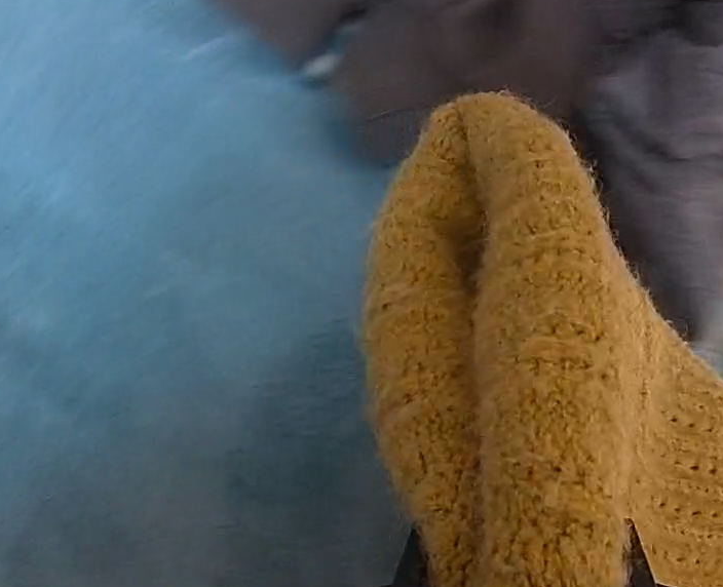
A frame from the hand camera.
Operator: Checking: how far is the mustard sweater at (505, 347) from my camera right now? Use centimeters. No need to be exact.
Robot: 10 centimeters
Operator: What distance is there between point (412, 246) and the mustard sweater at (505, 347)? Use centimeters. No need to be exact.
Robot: 3 centimeters
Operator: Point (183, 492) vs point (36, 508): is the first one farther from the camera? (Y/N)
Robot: Y
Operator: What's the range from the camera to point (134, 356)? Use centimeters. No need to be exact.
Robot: 23 centimeters
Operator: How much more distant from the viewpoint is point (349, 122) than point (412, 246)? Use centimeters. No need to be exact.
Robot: 18 centimeters
